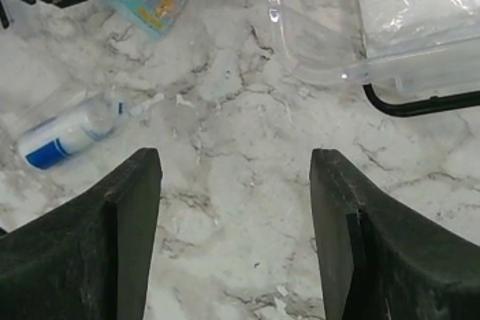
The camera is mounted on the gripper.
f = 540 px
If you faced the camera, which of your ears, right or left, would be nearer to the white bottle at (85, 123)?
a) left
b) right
b
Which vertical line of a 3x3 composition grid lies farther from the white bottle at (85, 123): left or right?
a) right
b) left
a
